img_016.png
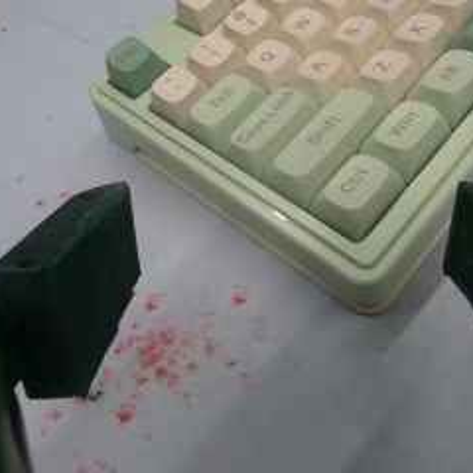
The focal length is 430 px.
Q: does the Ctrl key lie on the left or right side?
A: right
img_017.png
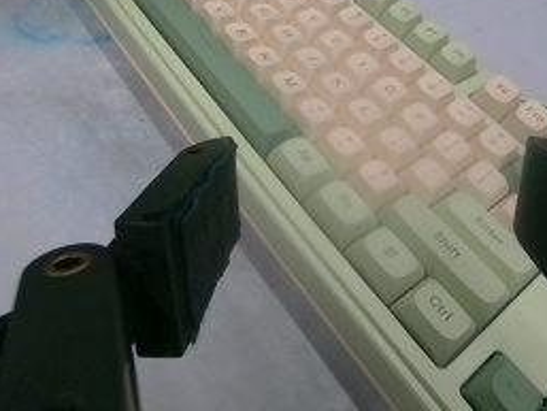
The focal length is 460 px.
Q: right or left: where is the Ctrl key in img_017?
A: right
